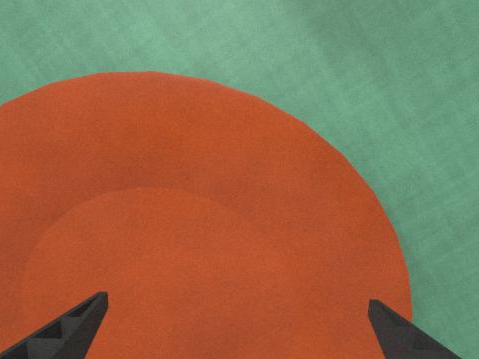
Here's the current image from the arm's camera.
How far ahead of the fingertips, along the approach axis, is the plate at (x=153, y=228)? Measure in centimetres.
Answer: 3.3 centimetres
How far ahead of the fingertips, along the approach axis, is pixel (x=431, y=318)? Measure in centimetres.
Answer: 3.7 centimetres
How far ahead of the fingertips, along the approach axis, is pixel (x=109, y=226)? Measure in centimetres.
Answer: 3.3 centimetres
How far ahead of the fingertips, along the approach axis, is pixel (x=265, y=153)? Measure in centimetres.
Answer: 2.2 centimetres
